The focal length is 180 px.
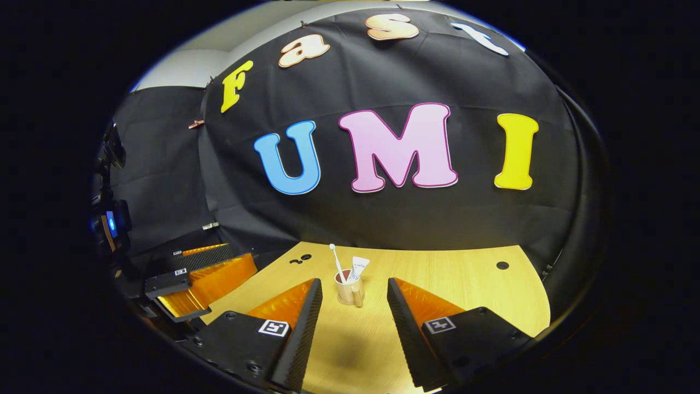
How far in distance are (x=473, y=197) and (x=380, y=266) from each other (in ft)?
1.436

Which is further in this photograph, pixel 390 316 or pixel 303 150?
pixel 303 150

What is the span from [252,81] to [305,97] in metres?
0.332

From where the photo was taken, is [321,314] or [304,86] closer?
[321,314]

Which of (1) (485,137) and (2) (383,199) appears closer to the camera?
(1) (485,137)

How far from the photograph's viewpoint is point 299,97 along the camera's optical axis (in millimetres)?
533

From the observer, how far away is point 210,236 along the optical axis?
0.796 meters

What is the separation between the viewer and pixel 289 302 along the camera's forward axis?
0.327ft

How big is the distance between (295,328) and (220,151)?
1079 mm

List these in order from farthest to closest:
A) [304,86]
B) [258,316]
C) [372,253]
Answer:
[372,253]
[304,86]
[258,316]

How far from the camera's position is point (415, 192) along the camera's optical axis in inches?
22.17

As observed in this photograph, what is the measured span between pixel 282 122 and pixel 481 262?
949 millimetres

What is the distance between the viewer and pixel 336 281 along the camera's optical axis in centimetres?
42.5

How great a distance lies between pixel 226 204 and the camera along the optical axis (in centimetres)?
84.8

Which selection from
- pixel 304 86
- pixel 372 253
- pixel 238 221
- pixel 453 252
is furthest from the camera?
pixel 238 221

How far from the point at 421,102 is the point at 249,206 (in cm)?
96.0

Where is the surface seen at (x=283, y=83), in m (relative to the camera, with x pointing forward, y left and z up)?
(0.501, 0.263, 0.521)

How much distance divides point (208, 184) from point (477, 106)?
52.59 inches

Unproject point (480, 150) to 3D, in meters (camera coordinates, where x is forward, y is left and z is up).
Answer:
(0.417, -0.400, 0.179)

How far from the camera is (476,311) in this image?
0.198 ft

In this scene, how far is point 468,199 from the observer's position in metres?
0.502

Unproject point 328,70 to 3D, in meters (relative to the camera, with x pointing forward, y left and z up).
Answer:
(0.460, 0.080, 0.529)

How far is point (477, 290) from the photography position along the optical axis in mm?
362
